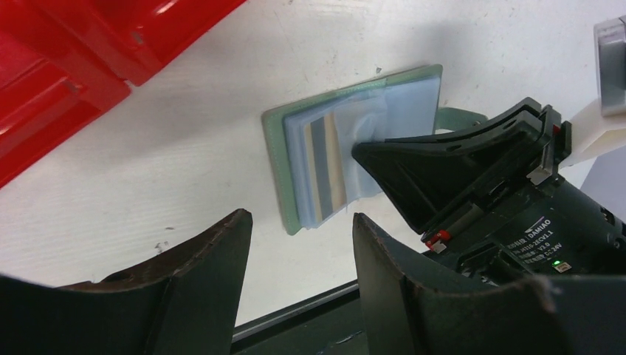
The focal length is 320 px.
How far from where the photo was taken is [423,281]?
0.071m

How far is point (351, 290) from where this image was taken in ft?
1.179

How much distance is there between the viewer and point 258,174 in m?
0.228

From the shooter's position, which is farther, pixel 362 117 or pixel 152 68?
pixel 362 117

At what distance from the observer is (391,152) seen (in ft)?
0.747

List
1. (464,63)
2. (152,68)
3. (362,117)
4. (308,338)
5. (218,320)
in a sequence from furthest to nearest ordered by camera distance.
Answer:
1. (308,338)
2. (464,63)
3. (362,117)
4. (152,68)
5. (218,320)

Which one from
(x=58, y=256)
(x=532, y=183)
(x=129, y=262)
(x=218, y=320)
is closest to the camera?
(x=218, y=320)

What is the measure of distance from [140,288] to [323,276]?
0.274 m

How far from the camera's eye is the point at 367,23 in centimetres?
21.8

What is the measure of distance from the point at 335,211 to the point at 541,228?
14.7cm

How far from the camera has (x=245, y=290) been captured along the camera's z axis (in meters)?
0.273

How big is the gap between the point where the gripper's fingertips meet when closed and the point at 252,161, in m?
0.086

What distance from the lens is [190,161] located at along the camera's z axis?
198 millimetres

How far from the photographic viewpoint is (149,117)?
0.574 ft

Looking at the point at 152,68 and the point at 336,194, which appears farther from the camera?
the point at 336,194

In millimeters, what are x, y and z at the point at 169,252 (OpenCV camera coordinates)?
(-42, 21, 94)

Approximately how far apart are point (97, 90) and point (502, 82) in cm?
35.6

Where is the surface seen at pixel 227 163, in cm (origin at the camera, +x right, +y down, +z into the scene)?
(-5.5, -1.2, 21.2)

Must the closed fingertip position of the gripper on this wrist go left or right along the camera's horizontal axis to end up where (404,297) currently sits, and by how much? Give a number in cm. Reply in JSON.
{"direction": "right", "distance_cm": 2.4}

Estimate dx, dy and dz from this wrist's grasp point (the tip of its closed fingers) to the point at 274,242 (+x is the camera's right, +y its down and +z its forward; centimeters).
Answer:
(-2.5, 3.3, 11.7)

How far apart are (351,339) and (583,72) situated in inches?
17.89

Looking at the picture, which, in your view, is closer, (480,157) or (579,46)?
(480,157)

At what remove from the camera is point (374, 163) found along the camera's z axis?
24.1 centimetres

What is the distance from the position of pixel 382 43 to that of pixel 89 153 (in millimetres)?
200

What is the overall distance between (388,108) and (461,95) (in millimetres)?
97

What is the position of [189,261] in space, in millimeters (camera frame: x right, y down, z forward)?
(-33, 22, 86)

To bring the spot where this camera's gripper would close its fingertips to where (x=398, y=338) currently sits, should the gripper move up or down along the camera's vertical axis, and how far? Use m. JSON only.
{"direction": "down", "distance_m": 0.017}
